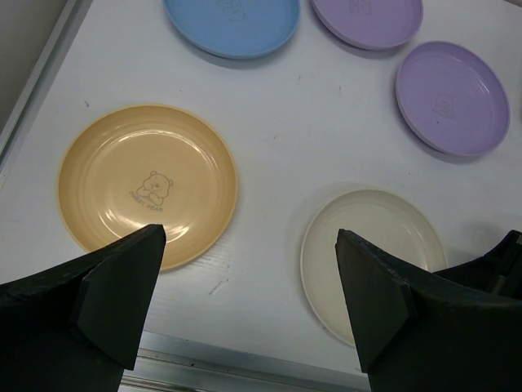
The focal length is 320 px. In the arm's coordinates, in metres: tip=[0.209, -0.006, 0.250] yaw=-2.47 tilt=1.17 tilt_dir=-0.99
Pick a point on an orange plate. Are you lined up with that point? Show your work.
Orange plate: pixel (147, 184)
Where the gripper would land if lowered vertically: (212, 268)
Offset right in the picture: about -0.082 m
Offset up in the picture: about 0.096 m
Picture right, in the arm's axes = (cos(yaw), sin(yaw)) = (cos(-2.47), sin(-2.47)) = (-0.783, -0.622)
Picture up, in the arm's axes = (-sin(yaw), cos(yaw)) = (0.622, -0.783)
Move = offset right * picture right + offset up * picture up = -0.082 * (-0.783, -0.622) + 0.096 * (0.622, -0.783) = (0.124, -0.024) m
New position = tip + move = (0.209, -0.006) + (0.124, -0.024) = (0.333, -0.030) m
Length of the move = sqrt(0.124^2 + (-0.024)^2) = 0.126 m
Lined up (within 0.02 m)? 0.126 >= 0.02, so no
